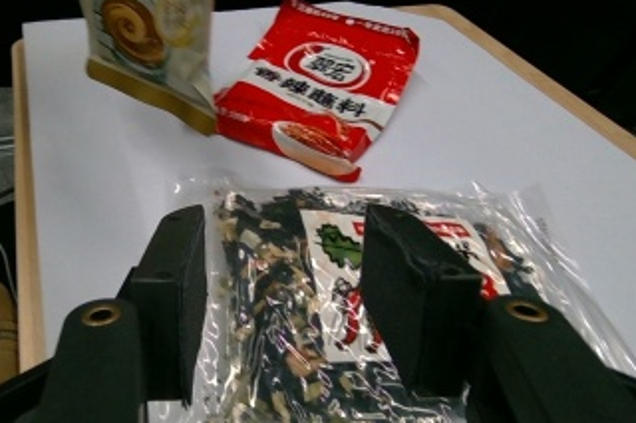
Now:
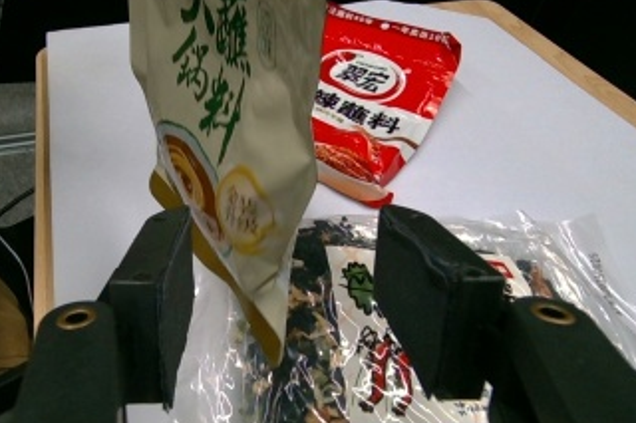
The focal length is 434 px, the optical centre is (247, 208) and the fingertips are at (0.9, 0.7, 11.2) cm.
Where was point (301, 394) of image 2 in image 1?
[281, 337]
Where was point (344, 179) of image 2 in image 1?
[316, 155]
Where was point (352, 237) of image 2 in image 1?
[325, 203]
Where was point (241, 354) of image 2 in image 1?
[224, 307]
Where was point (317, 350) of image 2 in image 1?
[294, 299]
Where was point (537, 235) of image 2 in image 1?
[490, 201]
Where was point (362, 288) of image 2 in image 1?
[335, 245]
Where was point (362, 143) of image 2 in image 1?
[332, 124]
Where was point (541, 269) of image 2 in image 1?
[495, 229]
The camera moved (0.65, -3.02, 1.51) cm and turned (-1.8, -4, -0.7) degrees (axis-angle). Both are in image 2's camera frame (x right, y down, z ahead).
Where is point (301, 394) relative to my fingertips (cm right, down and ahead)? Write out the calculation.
Match in image 1: (281, 337)
Lens distortion: small
With the camera's turn undone = (281, 337) rotated by (1.8, 4, 0.7) degrees = (310, 324)
Parallax in y = 324 - 394 = -70 px
Pixels from centre = 324 - 208 = 116 px
Depth = (focal length * move down - pixels from centre * move ahead) / parallax = (434 * (-3.02) - 116 * 1.51) / (-70) = (-1310.68 - 175.16) / (-70) = -1485.84 / (-70) = 21.2 cm
Right of the camera = (x - centre x) * depth / focal length = (301 - 247) * 21.2 / 434 = 2.6 cm
Down from the camera = (y - centre y) * depth / focal length = (394 - 208) * 21.2 / 434 = 9.1 cm
Offset = (right, down, depth) - fingertips = (2.6, 9.1, 21.2) - (0.9, 0.7, 11.2) = (1.7, 8.4, 10.0) cm
Would closing now pinch that exact spot? no
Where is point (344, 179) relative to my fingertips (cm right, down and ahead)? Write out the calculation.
Match in image 1: (316, 155)
Lens distortion: small
With the camera's turn undone = (316, 155) rotated by (1.8, 4, 0.7) degrees = (349, 141)
Parallax in y = 141 - 179 = -38 px
Pixels from centre = 141 - 208 = -67 px
Depth = (focal length * move down - pixels from centre * move ahead) / parallax = (434 * (-3.02) - (-67) * 1.51) / (-38) = (-1310.68 - (-101.17)) / (-38) = -1209.51 / (-38) = 31.8 cm
Right of the camera = (x - centre x) * depth / focal length = (344 - 247) * 31.8 / 434 = 7.1 cm
Down from the camera = (y - centre y) * depth / focal length = (179 - 208) * 31.8 / 434 = -2.1 cm
Offset = (right, down, depth) - fingertips = (7.1, -2.1, 31.8) - (0.9, 0.7, 11.2) = (6.2, -2.8, 20.6) cm
Would closing now pinch that exact spot? no
